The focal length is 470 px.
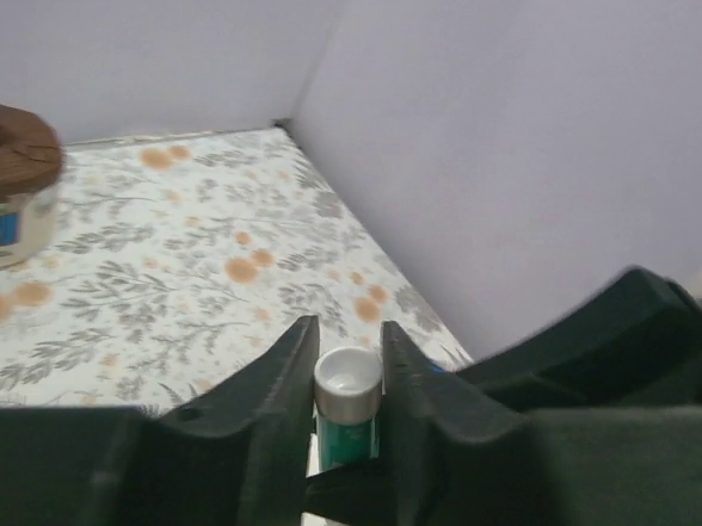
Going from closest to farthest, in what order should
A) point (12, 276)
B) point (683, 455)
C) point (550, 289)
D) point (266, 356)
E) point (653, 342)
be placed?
point (683, 455) → point (266, 356) → point (653, 342) → point (12, 276) → point (550, 289)

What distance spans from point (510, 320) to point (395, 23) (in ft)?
1.512

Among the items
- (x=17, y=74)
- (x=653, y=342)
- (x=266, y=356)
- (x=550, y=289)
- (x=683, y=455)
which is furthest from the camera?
(x=550, y=289)

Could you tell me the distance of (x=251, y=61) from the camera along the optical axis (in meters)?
0.694

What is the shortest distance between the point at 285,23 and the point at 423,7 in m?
0.196

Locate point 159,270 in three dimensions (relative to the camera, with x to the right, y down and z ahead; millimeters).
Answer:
(-220, 8, 537)

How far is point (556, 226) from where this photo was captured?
23.72 inches

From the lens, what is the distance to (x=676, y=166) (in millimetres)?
503

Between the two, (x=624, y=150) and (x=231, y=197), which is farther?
(x=231, y=197)

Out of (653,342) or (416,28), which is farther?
(416,28)

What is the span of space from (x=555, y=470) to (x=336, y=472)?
0.397 feet

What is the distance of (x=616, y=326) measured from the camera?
14.0cm

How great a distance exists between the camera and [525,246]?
0.636 m

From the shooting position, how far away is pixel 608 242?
567 millimetres

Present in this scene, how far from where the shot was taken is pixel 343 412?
12.5 cm

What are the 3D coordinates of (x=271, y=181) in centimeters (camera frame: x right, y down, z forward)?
(-12.3, -12.5, 73.0)

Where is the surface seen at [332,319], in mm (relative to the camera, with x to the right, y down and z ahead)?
(-25, 74, 620)

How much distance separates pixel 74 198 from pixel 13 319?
167 millimetres

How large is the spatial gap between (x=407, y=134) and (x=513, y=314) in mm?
311

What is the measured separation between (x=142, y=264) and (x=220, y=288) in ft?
0.296

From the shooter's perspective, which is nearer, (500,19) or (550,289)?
(500,19)

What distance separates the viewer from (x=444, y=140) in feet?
2.217

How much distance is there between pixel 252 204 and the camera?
2.224ft
